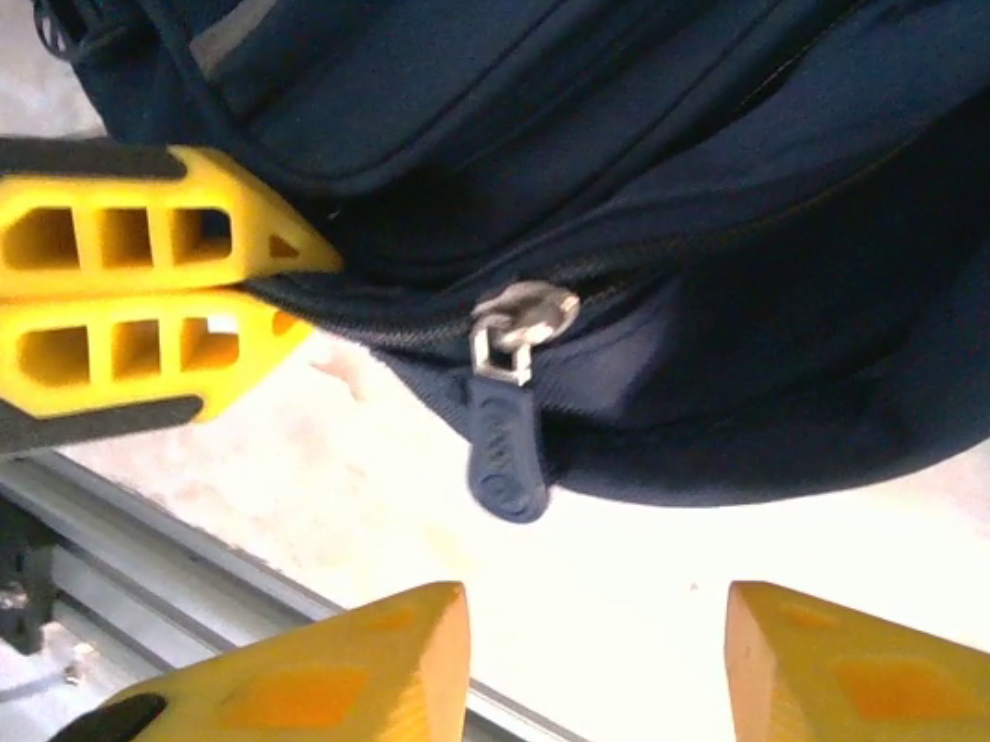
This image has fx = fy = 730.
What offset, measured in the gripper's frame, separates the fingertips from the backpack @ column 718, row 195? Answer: 1.9 centimetres to the right / 4.3 centimetres up / 4.4 centimetres forward
